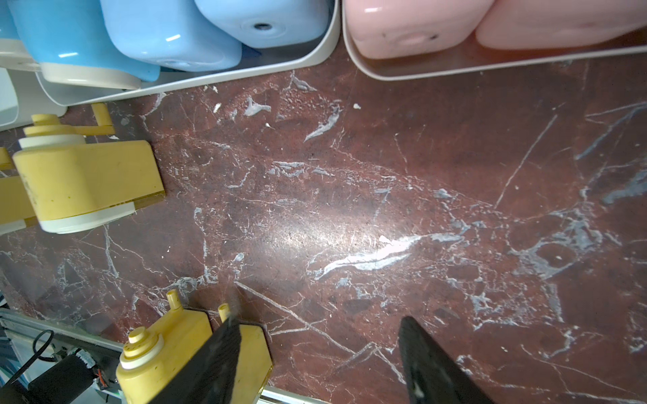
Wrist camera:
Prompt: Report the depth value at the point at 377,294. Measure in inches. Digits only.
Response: 8.0

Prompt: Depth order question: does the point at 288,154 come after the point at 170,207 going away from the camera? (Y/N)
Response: N

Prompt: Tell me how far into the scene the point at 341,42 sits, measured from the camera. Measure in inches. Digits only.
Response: 6.2

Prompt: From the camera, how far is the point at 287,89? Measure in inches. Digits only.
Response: 7.0

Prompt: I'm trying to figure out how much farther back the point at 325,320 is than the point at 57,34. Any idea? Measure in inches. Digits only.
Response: 4.2

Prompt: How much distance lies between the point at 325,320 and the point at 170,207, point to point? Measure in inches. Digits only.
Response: 8.0

